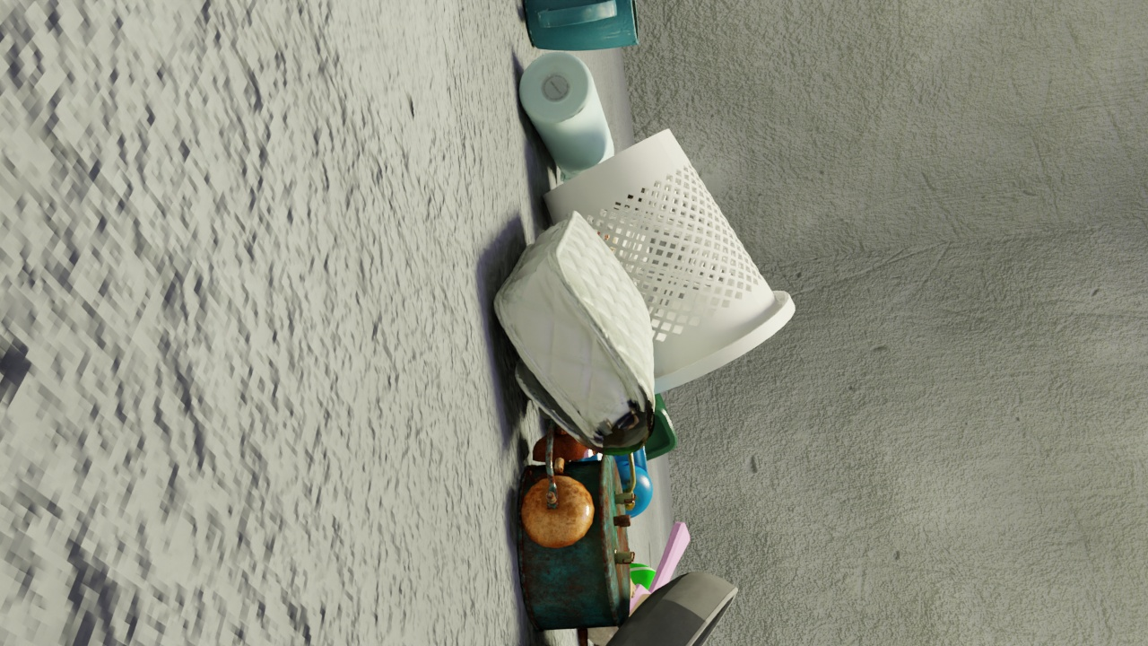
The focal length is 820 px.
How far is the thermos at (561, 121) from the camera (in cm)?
80.0
